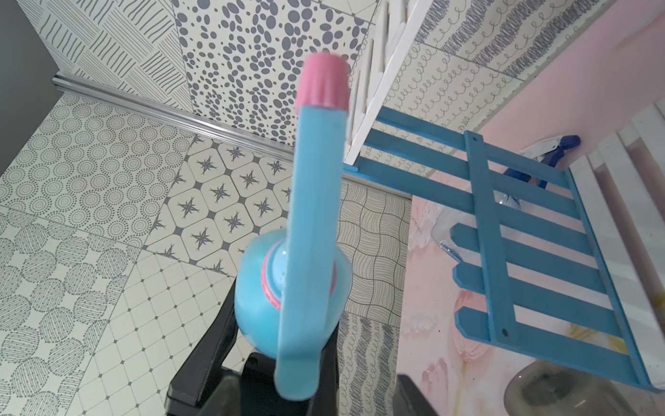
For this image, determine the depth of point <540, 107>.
480 millimeters
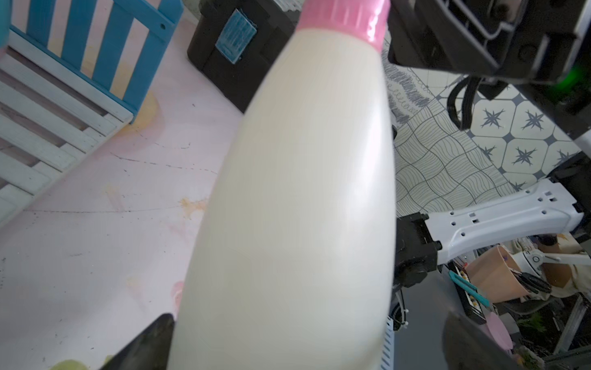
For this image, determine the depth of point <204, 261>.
73 millimeters
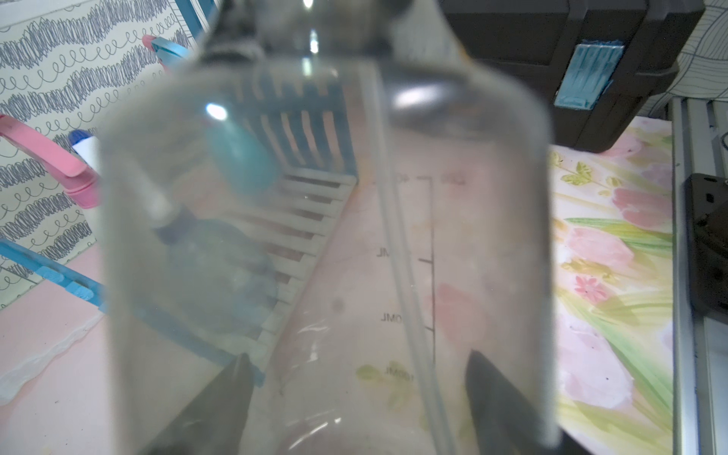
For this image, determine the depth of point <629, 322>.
246 millimeters
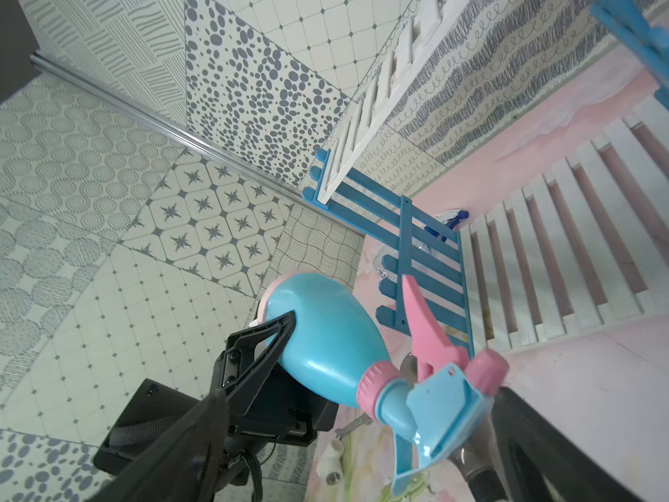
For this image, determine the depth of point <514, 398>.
82 millimeters
